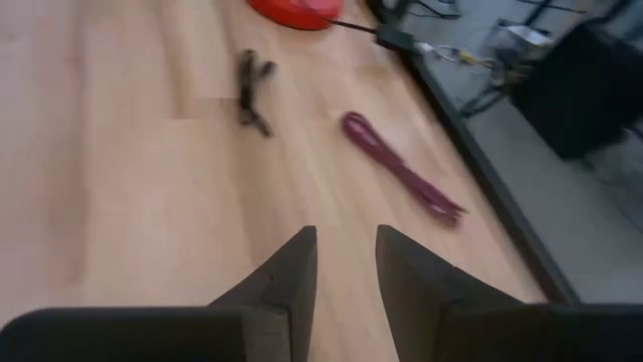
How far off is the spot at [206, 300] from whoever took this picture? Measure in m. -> 0.229
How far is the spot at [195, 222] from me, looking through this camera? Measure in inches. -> 10.1
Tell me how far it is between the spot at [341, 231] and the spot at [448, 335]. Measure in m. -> 0.232
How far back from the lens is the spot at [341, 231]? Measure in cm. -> 29.3
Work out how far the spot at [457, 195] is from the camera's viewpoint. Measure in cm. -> 36.4
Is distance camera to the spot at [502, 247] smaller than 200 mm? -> No
